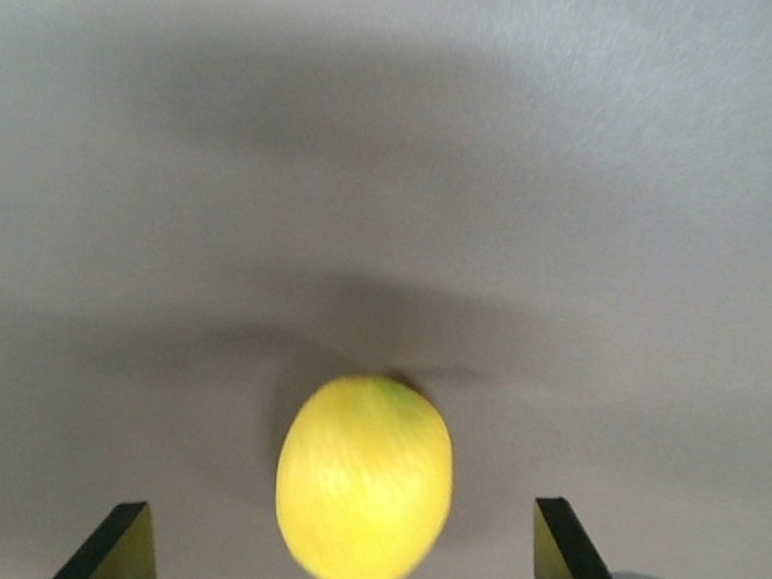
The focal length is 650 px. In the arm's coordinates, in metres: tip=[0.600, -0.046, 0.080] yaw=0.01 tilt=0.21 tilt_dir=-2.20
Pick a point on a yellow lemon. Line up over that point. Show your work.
Yellow lemon: pixel (364, 482)
Spot straight below the gripper: (367, 428)
Error right in the image ≈ 0.000 m
Error up in the image ≈ -0.013 m
Image right, in the arm's axes = (cos(yaw), sin(yaw)) = (cos(0.01), sin(0.01)) = (1.000, 0.010)
Image up, in the arm's axes = (-sin(yaw), cos(yaw)) = (-0.010, 1.000)
Move = error right × image right + error up × image up = 0.000 × (1.000, 0.010) + (-0.013) × (-0.010, 1.000) = (0.000, -0.013) m
New position = tip + move = (0.600, -0.046) + (0.000, -0.013) = (0.600, -0.059) m
Distance to move = √(0.000² + (-0.013)²) = 0.013 m
Lined up already (within 0.02 m)? 0.013 < 0.02, so yes
